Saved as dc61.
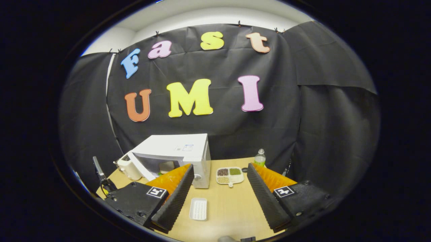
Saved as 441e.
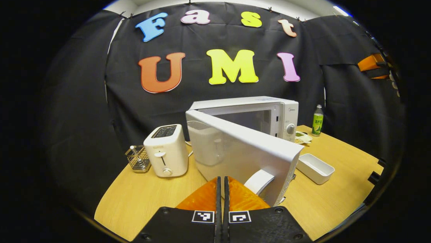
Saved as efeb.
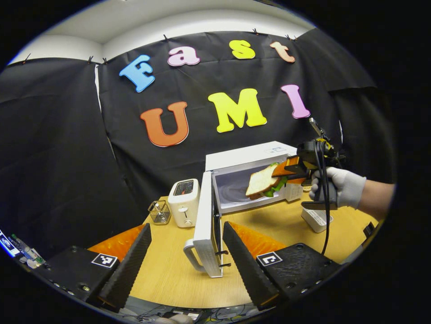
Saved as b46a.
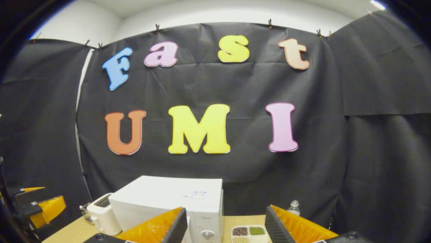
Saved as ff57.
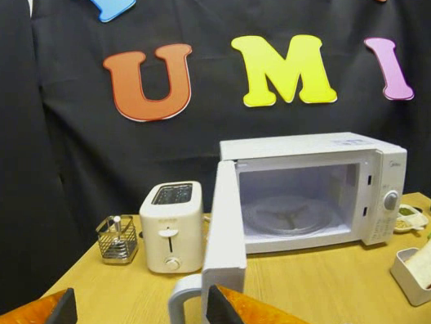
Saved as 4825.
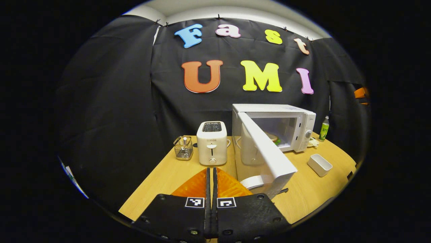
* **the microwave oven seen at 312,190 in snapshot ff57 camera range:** 73.3 cm
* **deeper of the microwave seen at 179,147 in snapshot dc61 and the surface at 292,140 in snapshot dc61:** the surface at 292,140 in snapshot dc61
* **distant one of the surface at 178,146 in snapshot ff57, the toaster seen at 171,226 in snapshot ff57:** the surface at 178,146 in snapshot ff57
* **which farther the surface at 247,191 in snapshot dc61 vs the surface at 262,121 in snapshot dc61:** the surface at 262,121 in snapshot dc61
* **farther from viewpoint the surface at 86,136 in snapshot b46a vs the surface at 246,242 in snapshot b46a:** the surface at 86,136 in snapshot b46a
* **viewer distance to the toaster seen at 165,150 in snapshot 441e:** 34.8 cm
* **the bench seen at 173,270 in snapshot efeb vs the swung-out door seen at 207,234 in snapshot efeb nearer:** the swung-out door
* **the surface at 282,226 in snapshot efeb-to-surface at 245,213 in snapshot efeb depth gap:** 12.8 cm
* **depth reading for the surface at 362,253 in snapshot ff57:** 49.3 cm
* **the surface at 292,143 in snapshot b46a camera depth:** 79.7 cm
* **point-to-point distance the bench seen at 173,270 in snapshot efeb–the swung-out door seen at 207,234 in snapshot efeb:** 27.9 cm
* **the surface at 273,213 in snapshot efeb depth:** 52.7 cm
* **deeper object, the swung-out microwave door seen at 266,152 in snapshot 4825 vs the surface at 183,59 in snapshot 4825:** the surface at 183,59 in snapshot 4825
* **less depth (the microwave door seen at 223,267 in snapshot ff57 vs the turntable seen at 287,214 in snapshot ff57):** the microwave door
